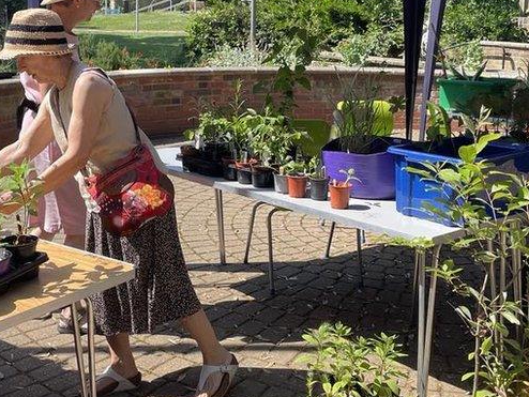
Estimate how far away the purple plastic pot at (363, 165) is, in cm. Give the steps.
Edge pixels: (322, 167), (394, 167)
Actual size: about 31.3 cm
Size in the image = 394 - 322 = 72 px
Focal length: about 820 px
Depth = focal length * actual size / size in the image = 820 * 31.3 / 72 = 356.5 cm
